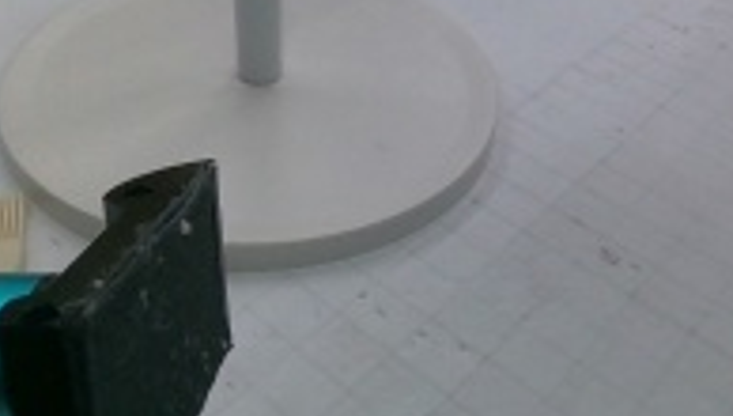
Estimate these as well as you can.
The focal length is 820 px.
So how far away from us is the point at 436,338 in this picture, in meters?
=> 0.271 m or so.
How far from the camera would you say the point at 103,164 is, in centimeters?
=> Its depth is about 30.9 cm.
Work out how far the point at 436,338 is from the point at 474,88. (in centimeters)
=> Roughly 13.4 cm in a straight line.
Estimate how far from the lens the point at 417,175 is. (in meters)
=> It's roughly 0.315 m from the lens.
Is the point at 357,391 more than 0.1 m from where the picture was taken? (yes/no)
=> yes
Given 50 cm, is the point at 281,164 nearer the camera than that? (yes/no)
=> yes
